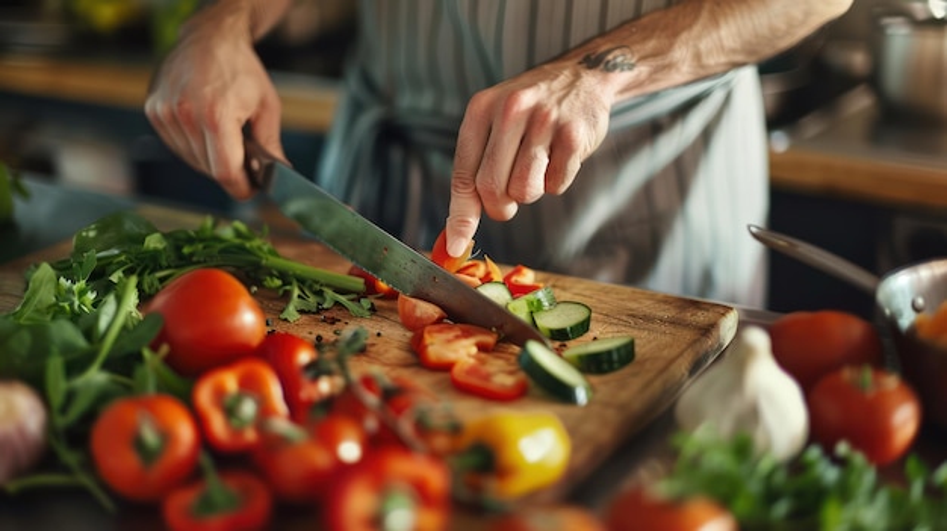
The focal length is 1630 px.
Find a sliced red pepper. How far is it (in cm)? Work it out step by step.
Position in the image: (238, 403)
Opposite edges: (208, 442), (268, 363)
Span in pixels = √((268 - 208)² + (442 - 363)²) = 99 px
True span ≈ 5.3 cm
Depth = focal length × true span / span in pixels = 1630 × 5.3 / 99 = 87.3 cm
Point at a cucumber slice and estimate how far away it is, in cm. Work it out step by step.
Position in the image: (602, 354)
Opposite edges: (565, 359), (634, 350)
Span in pixels = √((634 - 565)² + (359 - 350)²) = 70 px
True span ≈ 4.2 cm
Depth = focal length × true span / span in pixels = 1630 × 4.2 / 70 = 97.8 cm
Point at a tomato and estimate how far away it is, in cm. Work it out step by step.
Position in the image: (206, 319)
Opposite edges: (142, 310), (265, 322)
Span in pixels = √((265 - 142)² + (322 - 310)²) = 124 px
True span ≈ 7.2 cm
Depth = focal length × true span / span in pixels = 1630 × 7.2 / 124 = 94.6 cm
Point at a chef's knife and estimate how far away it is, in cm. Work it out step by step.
Position in the image: (377, 247)
Opposite edges: (244, 165), (546, 341)
Span in pixels = √((546 - 244)² + (341 - 165)²) = 350 px
True span ≈ 23.2 cm
Depth = focal length × true span / span in pixels = 1630 × 23.2 / 350 = 108.0 cm
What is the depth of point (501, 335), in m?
1.02
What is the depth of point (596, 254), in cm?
130.5
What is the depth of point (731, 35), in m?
1.14
